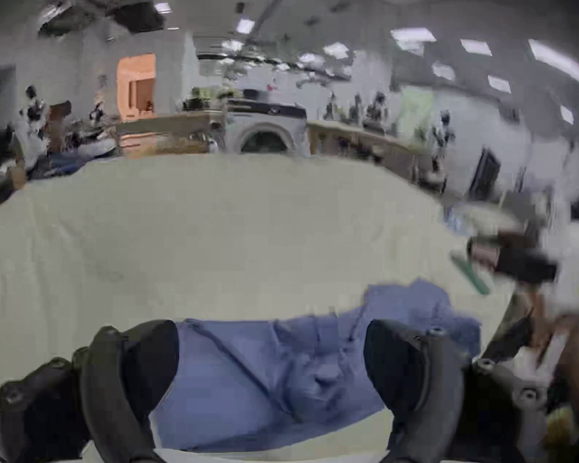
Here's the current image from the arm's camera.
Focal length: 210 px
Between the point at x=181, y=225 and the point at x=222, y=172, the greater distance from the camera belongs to the point at x=222, y=172.
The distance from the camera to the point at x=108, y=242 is 291mm.
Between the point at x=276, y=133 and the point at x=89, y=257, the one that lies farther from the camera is the point at x=276, y=133.
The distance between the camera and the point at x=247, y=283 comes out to 303mm.
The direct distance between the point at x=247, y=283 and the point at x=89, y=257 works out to 293mm.
